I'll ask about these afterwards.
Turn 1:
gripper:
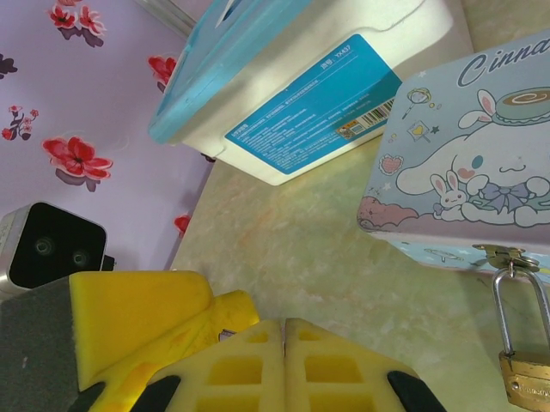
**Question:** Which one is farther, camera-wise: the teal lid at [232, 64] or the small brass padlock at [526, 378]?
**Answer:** The teal lid.

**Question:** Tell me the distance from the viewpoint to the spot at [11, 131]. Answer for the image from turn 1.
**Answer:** About 56.9 cm.

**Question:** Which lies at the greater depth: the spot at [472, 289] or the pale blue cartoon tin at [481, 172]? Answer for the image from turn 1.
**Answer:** The spot at [472, 289].

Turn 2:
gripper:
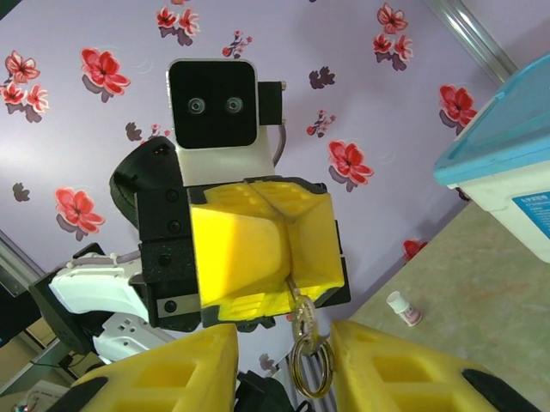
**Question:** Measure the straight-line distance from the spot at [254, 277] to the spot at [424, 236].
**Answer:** About 74.2 cm.

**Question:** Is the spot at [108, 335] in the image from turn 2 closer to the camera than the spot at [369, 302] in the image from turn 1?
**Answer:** No.

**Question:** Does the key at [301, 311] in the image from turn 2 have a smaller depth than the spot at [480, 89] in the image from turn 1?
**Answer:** Yes.

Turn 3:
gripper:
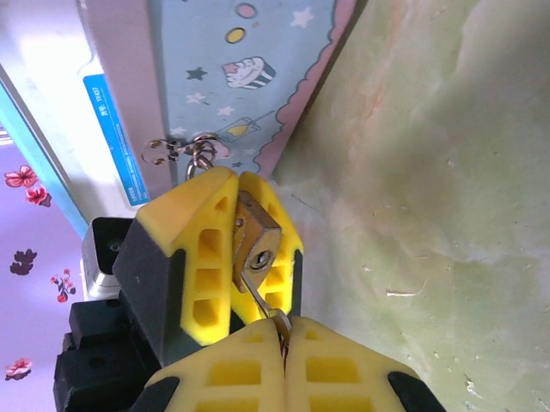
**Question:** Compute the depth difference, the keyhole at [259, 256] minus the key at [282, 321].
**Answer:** About 3.1 cm.

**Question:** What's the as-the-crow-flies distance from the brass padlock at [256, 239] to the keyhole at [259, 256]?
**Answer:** About 0.8 cm.

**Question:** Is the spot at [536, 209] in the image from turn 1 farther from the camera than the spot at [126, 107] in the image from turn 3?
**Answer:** Yes.

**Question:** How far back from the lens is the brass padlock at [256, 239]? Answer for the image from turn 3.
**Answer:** About 11.2 cm.

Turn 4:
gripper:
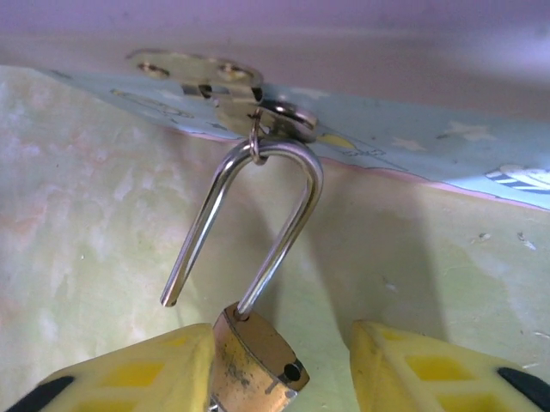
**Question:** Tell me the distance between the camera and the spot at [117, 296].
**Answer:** About 14.0 cm.

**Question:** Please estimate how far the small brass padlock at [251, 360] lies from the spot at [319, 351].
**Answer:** About 2.2 cm.

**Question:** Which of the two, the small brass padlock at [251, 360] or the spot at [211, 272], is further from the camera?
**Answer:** The spot at [211, 272].

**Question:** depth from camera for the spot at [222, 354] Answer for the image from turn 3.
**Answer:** About 7.2 cm.

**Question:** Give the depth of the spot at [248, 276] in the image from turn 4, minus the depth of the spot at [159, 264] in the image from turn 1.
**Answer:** -58.8 cm.

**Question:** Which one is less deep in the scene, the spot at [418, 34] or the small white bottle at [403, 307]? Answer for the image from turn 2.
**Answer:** The small white bottle at [403, 307].

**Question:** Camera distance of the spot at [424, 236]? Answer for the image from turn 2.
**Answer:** About 75.3 cm.

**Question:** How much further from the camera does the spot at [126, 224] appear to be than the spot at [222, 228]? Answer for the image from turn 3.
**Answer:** About 8.1 cm.

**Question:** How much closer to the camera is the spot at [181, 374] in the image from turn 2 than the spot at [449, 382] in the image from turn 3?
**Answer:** 3.0 cm.

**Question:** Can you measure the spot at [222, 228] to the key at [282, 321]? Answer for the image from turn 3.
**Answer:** About 4.2 cm.

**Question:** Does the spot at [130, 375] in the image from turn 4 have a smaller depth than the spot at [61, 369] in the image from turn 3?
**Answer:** Yes.

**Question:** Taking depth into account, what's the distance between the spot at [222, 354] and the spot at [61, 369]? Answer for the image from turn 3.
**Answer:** About 8.7 cm.

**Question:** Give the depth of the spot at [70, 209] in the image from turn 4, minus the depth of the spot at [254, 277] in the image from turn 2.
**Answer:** 6.9 cm.

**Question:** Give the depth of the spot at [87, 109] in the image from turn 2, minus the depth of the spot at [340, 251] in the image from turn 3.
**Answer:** 54.7 cm.

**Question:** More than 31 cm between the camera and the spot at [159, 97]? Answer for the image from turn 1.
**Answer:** Yes.

